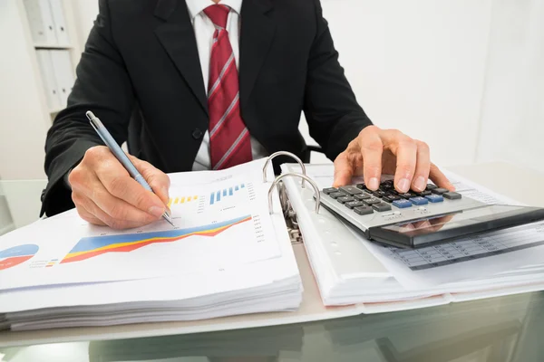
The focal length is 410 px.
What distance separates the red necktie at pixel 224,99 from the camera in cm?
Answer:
76.9 cm
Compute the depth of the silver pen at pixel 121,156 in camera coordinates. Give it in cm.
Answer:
42.1 cm
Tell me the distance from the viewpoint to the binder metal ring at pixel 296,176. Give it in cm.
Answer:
40.9 cm
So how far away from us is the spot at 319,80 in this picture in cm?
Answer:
86.0 cm
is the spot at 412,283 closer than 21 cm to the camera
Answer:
No
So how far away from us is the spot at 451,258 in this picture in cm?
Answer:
34.9 cm
